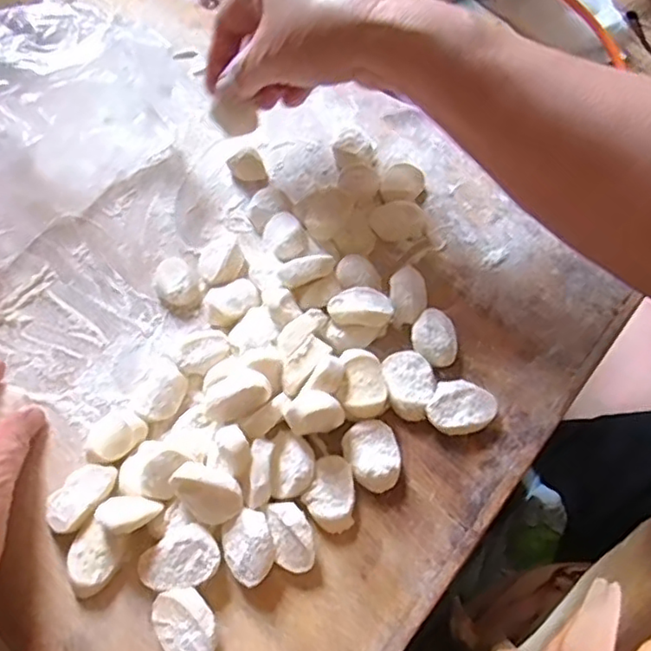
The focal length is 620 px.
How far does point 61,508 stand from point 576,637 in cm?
24.0

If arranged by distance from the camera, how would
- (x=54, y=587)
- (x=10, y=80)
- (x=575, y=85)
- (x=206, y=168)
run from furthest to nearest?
(x=206, y=168)
(x=10, y=80)
(x=54, y=587)
(x=575, y=85)

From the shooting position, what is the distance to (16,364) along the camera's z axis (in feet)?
1.179

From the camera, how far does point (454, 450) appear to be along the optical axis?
313mm

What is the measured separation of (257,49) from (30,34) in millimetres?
141

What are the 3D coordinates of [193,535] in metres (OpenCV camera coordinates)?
(-0.061, 0.096, 0.287)

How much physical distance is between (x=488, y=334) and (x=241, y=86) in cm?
19.7

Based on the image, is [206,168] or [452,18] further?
[206,168]

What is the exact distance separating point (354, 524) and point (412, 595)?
40 millimetres

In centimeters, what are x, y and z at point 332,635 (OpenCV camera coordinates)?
(0.3, 13.7, 27.6)

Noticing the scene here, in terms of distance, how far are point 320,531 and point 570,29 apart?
1.912 feet

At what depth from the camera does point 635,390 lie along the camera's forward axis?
47.9 cm

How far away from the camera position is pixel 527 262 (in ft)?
1.194

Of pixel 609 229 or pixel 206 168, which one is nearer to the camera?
pixel 609 229

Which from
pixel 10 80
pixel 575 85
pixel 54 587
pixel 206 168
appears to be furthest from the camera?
pixel 206 168

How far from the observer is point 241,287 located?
0.355 metres

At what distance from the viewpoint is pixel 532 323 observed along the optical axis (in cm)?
34.3

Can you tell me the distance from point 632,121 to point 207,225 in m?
0.244

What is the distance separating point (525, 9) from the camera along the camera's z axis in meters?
0.652

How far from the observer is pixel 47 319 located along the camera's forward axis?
373 millimetres

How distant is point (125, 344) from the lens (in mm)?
361

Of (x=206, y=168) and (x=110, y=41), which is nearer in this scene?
(x=110, y=41)

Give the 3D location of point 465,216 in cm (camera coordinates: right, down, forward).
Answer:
(8.5, -6.6, 38.1)
